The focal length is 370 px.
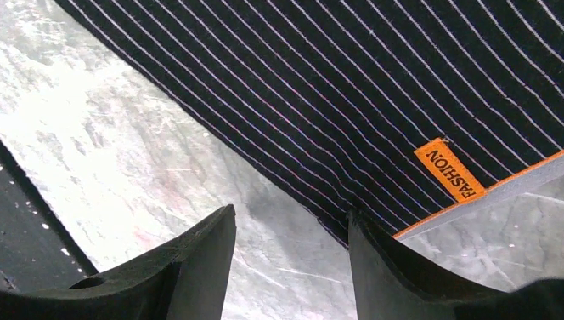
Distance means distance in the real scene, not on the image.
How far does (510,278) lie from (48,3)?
207 mm

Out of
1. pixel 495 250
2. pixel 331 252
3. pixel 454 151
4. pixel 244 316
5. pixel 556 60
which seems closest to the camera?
pixel 556 60

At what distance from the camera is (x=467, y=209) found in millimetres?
135

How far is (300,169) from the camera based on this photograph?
138 millimetres

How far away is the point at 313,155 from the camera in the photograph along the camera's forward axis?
13.5cm

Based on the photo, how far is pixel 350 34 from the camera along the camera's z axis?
0.353ft

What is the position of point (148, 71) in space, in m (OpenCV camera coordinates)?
(-0.047, -0.031, 0.133)

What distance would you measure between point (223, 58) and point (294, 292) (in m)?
0.126

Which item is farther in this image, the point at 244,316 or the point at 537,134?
the point at 244,316

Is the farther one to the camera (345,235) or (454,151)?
(345,235)

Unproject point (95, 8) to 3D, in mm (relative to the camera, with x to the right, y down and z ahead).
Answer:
(-61, -50, 125)

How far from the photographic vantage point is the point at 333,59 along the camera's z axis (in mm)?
113

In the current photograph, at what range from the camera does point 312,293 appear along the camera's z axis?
188 mm

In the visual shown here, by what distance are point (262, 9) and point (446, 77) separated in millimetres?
58

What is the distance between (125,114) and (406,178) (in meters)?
0.112

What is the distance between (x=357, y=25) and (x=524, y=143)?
6.3 cm

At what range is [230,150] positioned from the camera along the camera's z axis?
149 millimetres

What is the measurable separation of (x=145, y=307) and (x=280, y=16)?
3.33 inches

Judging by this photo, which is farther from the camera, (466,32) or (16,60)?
(16,60)

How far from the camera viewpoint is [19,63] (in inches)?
5.97

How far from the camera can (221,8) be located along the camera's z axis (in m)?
0.113

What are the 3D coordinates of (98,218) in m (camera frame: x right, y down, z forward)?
(-0.095, 0.030, 0.196)

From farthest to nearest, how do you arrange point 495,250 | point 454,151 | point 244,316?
point 244,316 → point 495,250 → point 454,151
